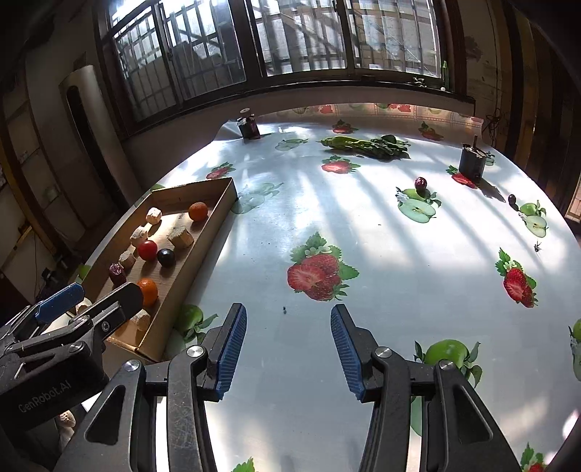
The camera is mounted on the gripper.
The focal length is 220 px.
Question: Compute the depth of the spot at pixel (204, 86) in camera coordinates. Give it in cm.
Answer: About 126.4 centimetres from the camera.

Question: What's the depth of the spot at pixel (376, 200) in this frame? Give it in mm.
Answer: Close to 302 millimetres.

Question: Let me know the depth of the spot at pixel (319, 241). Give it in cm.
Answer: Depth: 26.4 centimetres.

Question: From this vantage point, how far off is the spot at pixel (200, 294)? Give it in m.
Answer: 0.237 metres.

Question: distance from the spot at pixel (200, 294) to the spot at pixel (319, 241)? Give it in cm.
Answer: Just about 15.3 centimetres.

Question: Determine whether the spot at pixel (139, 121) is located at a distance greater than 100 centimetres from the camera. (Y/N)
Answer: Y

